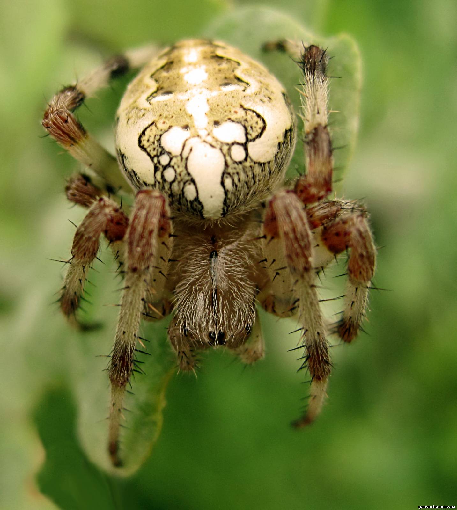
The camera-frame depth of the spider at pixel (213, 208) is 1.6 in.
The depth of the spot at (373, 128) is 2.2 in.
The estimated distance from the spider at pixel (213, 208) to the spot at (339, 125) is 0.4 in.
